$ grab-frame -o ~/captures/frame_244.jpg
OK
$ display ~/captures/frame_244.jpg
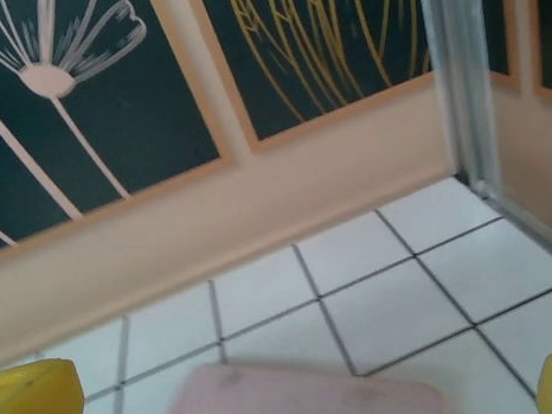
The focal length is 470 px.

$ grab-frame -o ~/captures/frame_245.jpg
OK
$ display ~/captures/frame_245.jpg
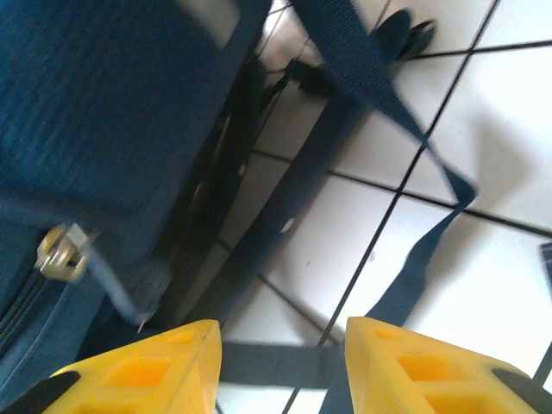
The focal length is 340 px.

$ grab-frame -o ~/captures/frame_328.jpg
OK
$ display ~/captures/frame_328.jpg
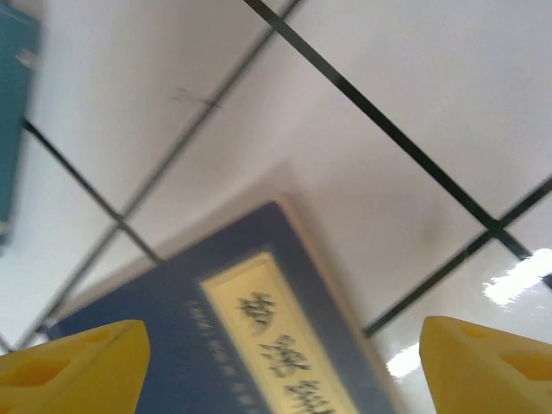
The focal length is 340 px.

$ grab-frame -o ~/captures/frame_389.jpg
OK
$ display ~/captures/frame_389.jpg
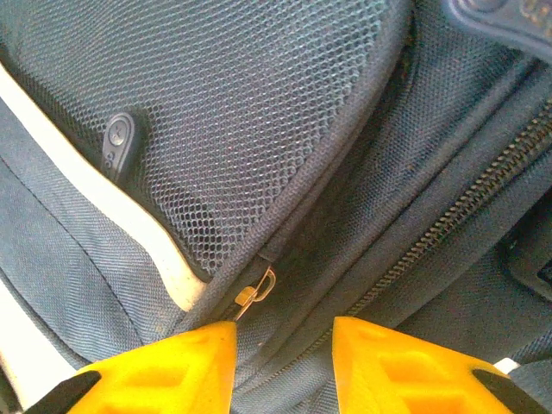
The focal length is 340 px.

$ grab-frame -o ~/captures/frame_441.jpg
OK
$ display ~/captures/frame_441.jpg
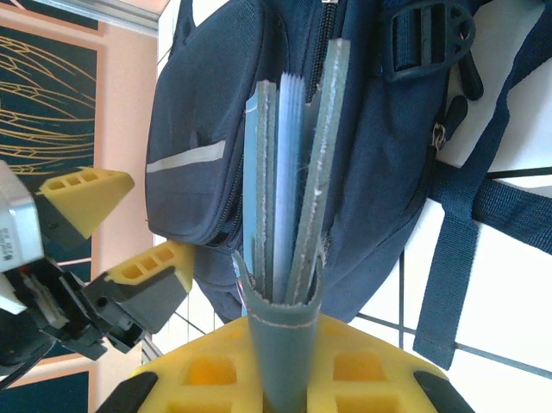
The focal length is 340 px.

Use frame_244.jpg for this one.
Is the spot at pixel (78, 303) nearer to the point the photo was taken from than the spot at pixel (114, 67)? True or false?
False.
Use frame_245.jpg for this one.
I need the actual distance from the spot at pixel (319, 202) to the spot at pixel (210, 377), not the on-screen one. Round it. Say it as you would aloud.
Eight inches.
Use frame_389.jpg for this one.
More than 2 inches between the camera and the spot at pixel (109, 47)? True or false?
True.
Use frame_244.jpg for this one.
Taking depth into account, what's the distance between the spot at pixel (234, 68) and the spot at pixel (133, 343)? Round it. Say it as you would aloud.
Twelve inches.
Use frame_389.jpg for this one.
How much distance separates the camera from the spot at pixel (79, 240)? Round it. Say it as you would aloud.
Five inches.
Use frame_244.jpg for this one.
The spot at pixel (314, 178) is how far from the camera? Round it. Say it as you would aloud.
Twenty-one inches.
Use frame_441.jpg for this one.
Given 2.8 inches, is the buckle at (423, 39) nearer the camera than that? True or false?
False.
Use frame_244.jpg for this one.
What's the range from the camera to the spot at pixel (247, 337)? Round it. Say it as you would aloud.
Seventeen inches.
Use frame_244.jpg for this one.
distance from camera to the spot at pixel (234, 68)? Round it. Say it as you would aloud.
Eighteen inches.
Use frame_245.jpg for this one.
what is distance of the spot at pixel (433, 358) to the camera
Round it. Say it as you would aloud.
Three inches.
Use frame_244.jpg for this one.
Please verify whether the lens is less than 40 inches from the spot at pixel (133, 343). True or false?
True.
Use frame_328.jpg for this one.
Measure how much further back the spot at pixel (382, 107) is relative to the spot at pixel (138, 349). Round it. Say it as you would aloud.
One inch.
